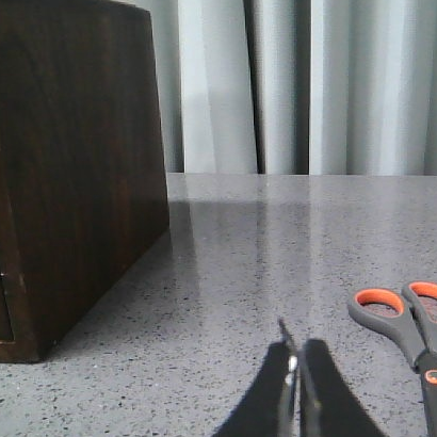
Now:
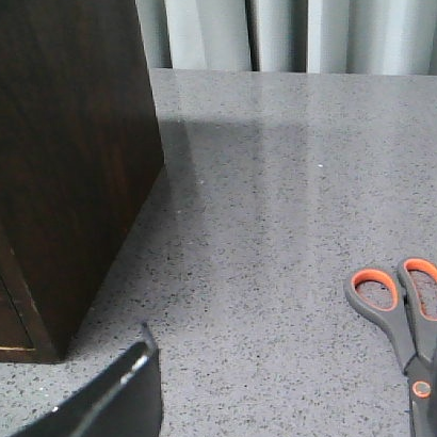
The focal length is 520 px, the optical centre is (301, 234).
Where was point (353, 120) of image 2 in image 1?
[353, 201]
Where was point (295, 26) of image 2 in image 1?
[299, 135]
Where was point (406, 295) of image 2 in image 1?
[413, 308]
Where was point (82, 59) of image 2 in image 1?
[103, 83]
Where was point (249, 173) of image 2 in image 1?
[252, 233]
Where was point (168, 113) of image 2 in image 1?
[177, 197]
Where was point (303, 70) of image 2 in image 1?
[305, 173]
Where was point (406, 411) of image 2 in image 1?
[420, 402]
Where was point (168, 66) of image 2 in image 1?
[181, 171]
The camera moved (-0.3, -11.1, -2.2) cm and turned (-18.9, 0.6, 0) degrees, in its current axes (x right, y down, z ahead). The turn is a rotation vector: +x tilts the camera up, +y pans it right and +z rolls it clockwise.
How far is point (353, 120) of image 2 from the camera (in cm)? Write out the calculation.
Same point in image 1: (353, 201)
Lens distortion: small
Corrected for the turn = (353, 201) rotated by (18.9, -0.6, 0) degrees = (351, 18)
Shift in y = 18 - 120 = -102 px
Pixels from centre = 18 - 234 = -216 px
Depth = (focal length * move down - pixels from centre * move ahead) / shift = (520 * (-11.1) - (-216) * (-2.2)) / (-102) = (-5772 - 475.2) / (-102) = -6247.2 / (-102) = 61.2 cm
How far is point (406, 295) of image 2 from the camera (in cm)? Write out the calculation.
Same point in image 1: (413, 308)
Lens distortion: small
Corrected for the turn = (413, 308) rotated by (18.9, -0.6, 0) degrees = (408, 135)
Shift in y = 135 - 295 = -160 px
Pixels from centre = 135 - 234 = -99 px
Depth = (focal length * move down - pixels from centre * move ahead) / shift = (520 * (-11.1) - (-99) * (-2.2)) / (-160) = (-5772 - 217.8) / (-160) = -5989.8 / (-160) = 37.4 cm
